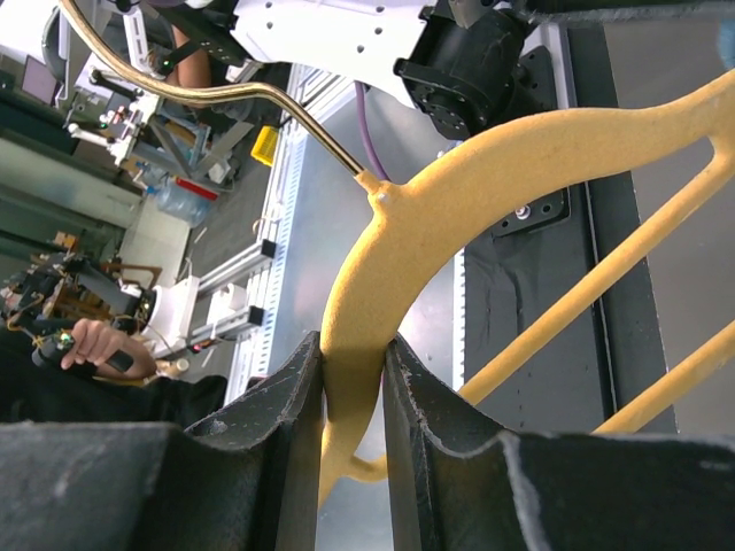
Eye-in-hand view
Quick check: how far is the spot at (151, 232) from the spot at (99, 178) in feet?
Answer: I get 3.0 feet.
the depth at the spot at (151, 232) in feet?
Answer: That's 15.7 feet.
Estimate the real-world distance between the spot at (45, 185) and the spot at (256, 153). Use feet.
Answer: Around 10.7 feet.
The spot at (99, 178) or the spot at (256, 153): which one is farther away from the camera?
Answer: The spot at (99, 178), I'd say.
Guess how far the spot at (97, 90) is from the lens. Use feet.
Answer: About 9.2 feet.
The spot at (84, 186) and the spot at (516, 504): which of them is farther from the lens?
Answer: The farther one is the spot at (84, 186).
